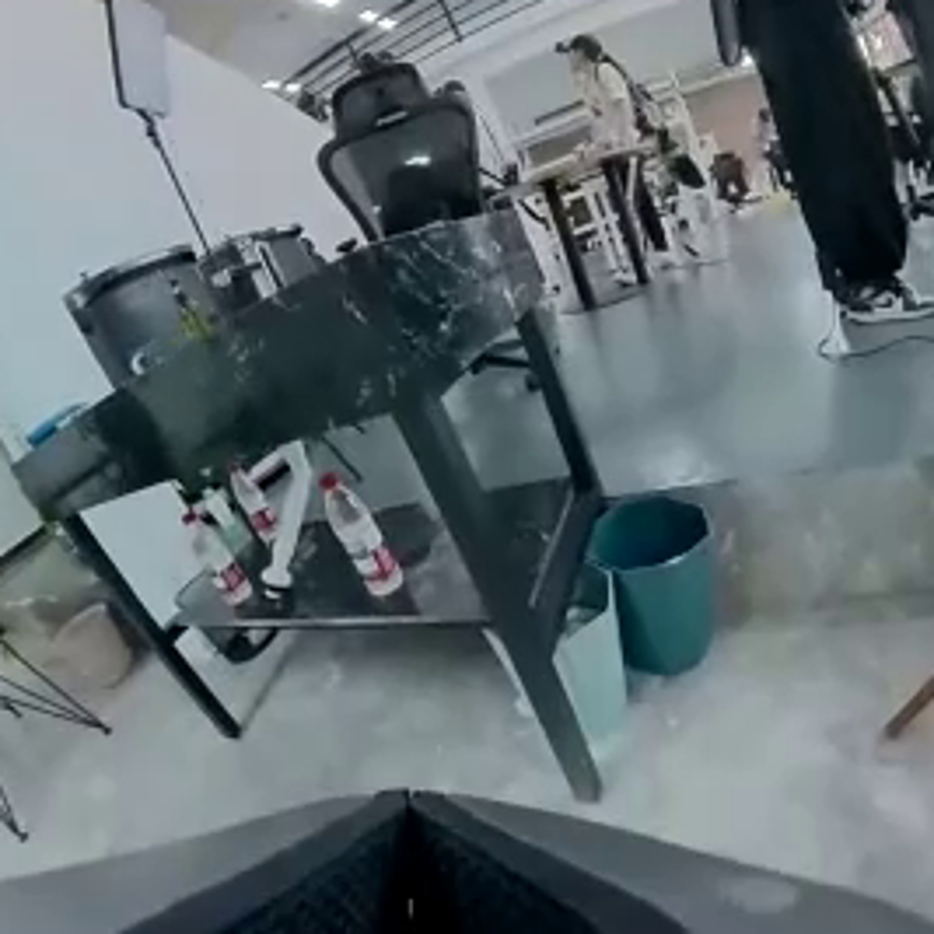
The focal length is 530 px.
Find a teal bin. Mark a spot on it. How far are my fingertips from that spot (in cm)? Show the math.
Where the fingertips would meet: pixel (376, 793), depth ≈ 10.7 cm
Teal bin: pixel (655, 540), depth ≈ 98.8 cm
Ahead = object depth - fingertip depth = 98.8 - 10.7 = 88.1 cm
Right of the fingertips ≈ 49.5 cm
Down from the fingertips ≈ -6.1 cm
Distance = sqrt(ahead^2 + right^2 + down^2) = sqrt(88.1^2 + 49.5^2 + (-6.1)^2) = 101.2 cm
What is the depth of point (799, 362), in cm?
116.5
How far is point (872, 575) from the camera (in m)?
0.831
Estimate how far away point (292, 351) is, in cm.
50.9
